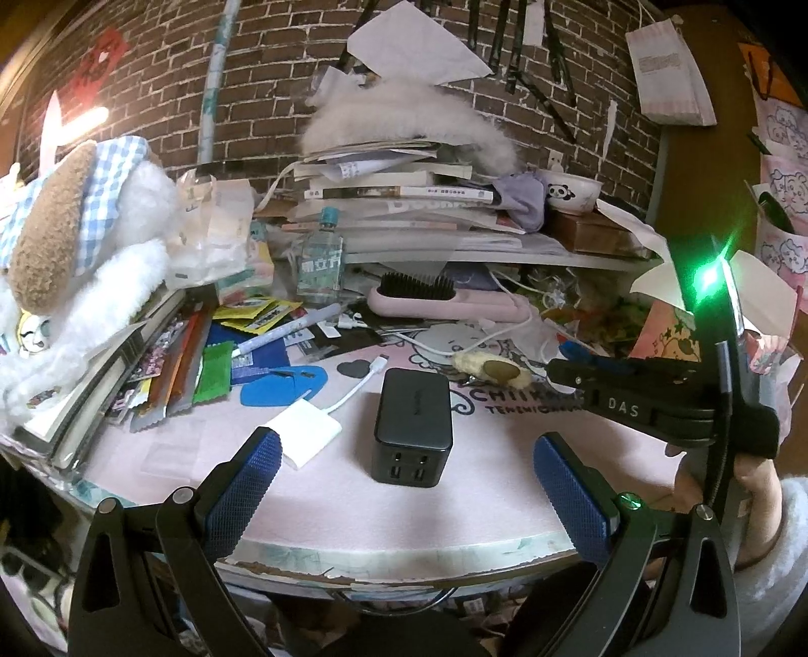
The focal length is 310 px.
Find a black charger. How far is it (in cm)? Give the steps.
Pixel: (413, 420)
Opposite edges: (375, 423), (452, 432)
Apparent span = √((452 - 375)² + (432 - 423)²) = 78 px
Real span ≈ 4.1 cm
Depth = focal length · real span / apparent span = 310 · 4.1 / 78 = 16.3 cm
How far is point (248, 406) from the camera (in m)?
0.204
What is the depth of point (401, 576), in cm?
12.4
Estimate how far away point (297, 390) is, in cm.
22.5
